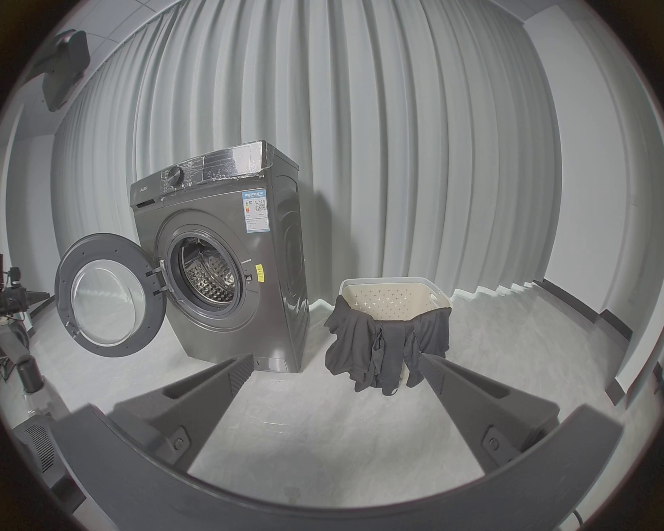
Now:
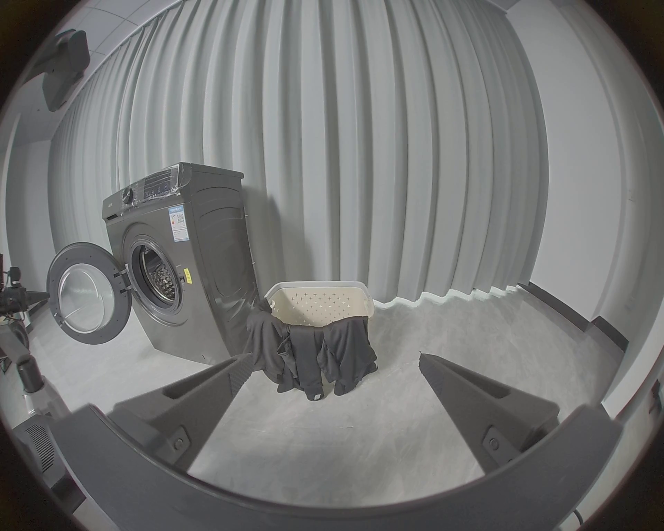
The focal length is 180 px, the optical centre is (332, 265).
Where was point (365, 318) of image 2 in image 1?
[449, 309]
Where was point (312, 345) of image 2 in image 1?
[401, 339]
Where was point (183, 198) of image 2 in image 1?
[265, 182]
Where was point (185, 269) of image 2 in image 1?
[257, 264]
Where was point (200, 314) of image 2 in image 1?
[267, 316]
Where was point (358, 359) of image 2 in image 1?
[437, 349]
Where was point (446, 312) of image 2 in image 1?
[478, 306]
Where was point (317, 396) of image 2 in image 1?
[394, 390]
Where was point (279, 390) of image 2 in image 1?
[357, 389]
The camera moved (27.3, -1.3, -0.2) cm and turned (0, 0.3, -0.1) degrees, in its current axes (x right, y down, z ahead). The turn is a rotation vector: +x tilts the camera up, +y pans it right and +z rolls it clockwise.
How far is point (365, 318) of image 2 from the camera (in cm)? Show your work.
Match in image 1: (449, 309)
Lens distortion: too large to triangulate
Depth by eye ≈ 50.4 cm
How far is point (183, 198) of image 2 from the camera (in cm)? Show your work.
Match in image 1: (265, 182)
Lens distortion: too large to triangulate
Depth by eye ≈ 41.9 cm
